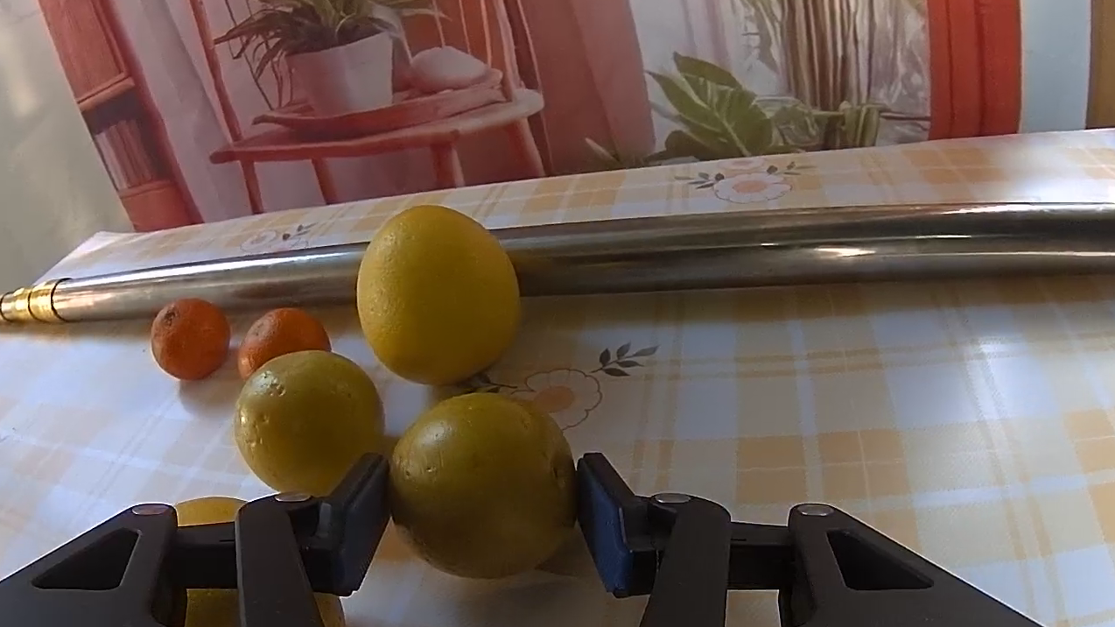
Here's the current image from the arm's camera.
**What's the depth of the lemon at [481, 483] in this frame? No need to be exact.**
Roughly 12 cm

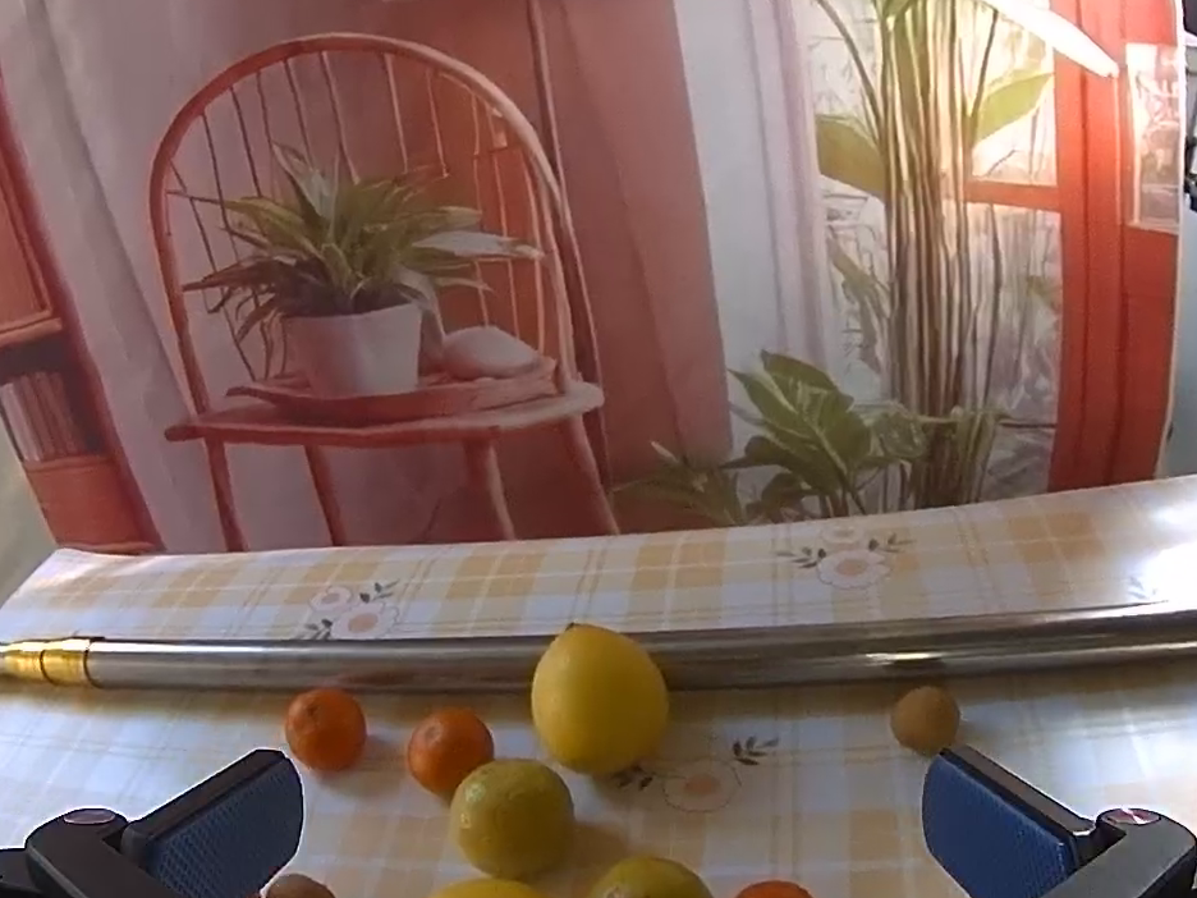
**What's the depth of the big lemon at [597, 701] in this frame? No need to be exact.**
Roughly 37 cm

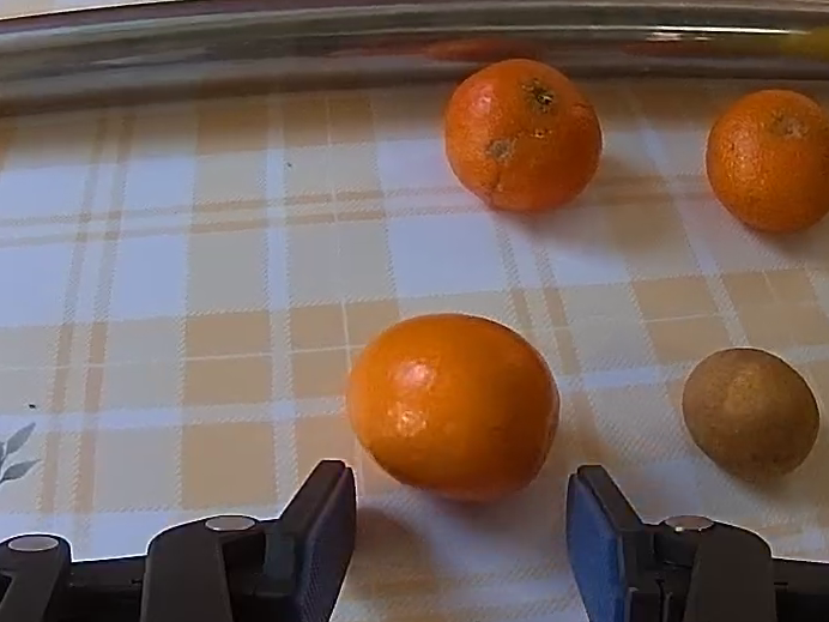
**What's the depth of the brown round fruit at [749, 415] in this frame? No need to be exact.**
Roughly 17 cm

